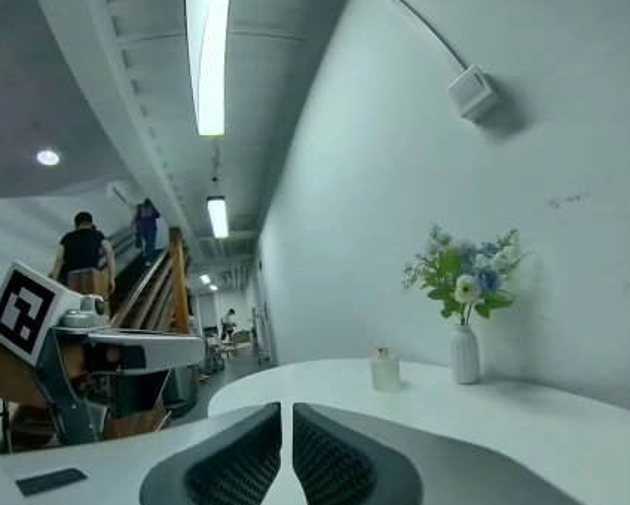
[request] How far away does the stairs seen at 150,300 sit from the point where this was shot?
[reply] 71.5 in
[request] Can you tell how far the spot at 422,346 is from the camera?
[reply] 24.6 in
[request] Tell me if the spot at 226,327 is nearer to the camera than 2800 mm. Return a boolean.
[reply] false
